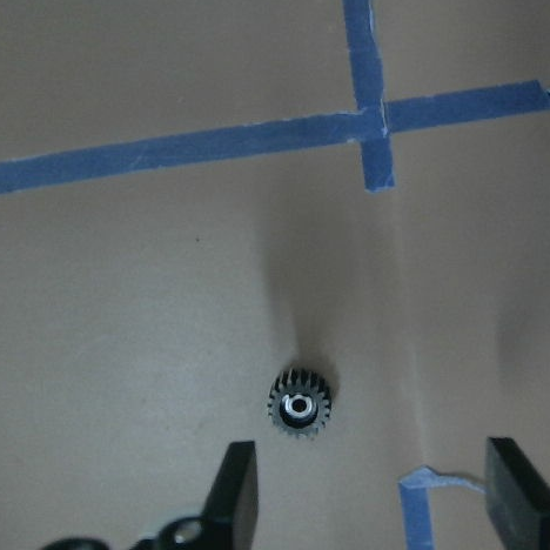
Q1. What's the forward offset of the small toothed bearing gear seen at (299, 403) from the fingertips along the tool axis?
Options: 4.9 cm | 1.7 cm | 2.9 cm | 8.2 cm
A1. 2.9 cm

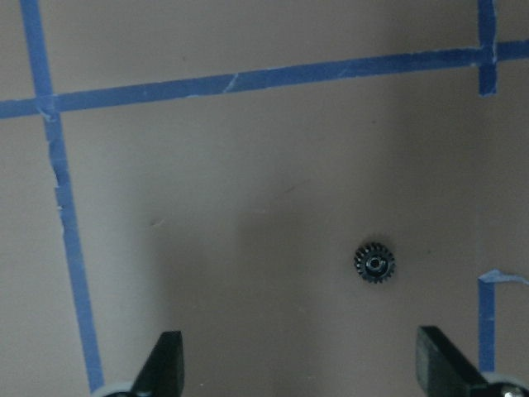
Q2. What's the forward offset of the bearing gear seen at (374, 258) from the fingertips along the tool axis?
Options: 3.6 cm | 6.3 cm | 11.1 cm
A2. 6.3 cm

